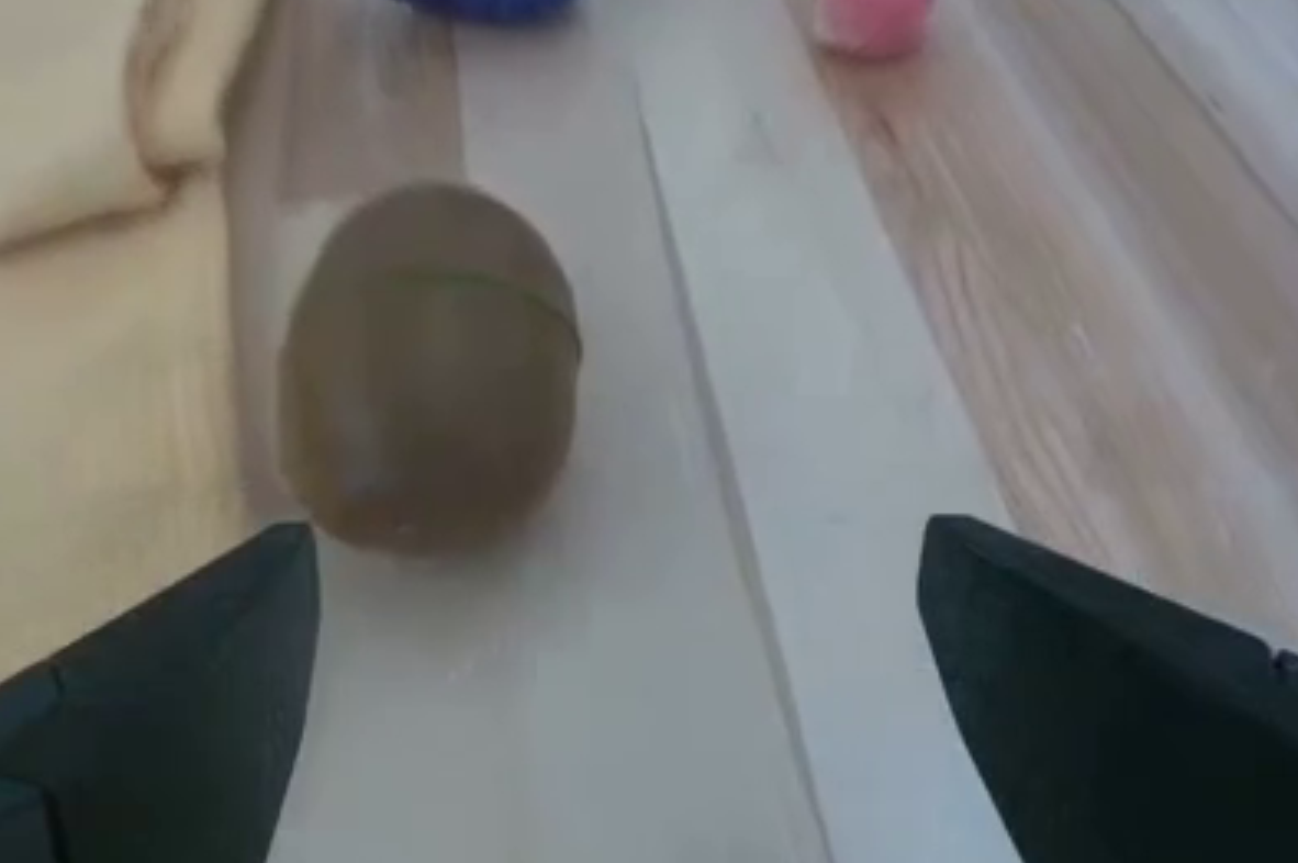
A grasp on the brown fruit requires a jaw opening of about 0.049 metres.
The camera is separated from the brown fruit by 0.165 metres.
